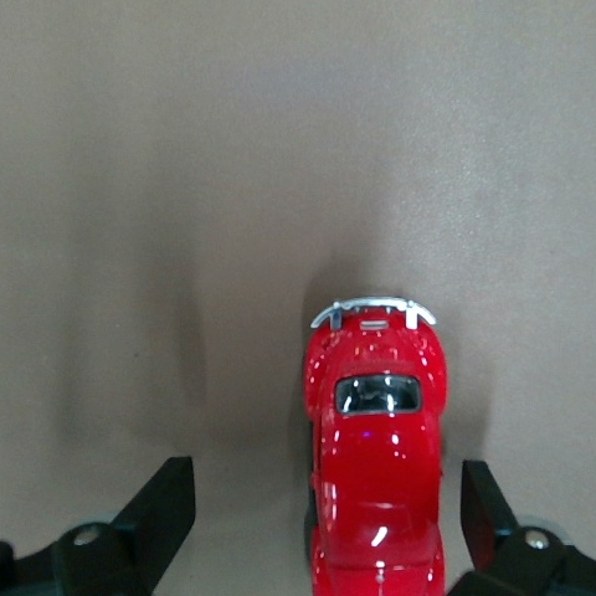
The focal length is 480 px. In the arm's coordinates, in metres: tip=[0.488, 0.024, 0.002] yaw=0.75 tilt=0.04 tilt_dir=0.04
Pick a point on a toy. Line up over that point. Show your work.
Toy: pixel (374, 461)
Spot straight below the gripper: (332, 474)
Gap right in the picture ≈ 0.013 m
Gap up in the picture ≈ 0.018 m
Picture right, in the arm's axes = (cos(yaw), sin(yaw)) = (cos(0.75), sin(0.75)) = (0.732, 0.682)
Picture up, in the arm's axes = (-sin(yaw), cos(yaw)) = (-0.682, 0.732)
Move = gap right × picture right + gap up × picture up = 0.013 × (0.732, 0.682) + 0.018 × (-0.682, 0.732) = (-0.003, 0.022) m
Target = tip + move = (0.488, 0.024) + (-0.003, 0.022) = (0.485, 0.046) m
Distance to move = √((-0.003)² + 0.022²) = 0.022 m
Lined up to begin with (within 0.02 m)? 0.022 ≥ 0.02, so no
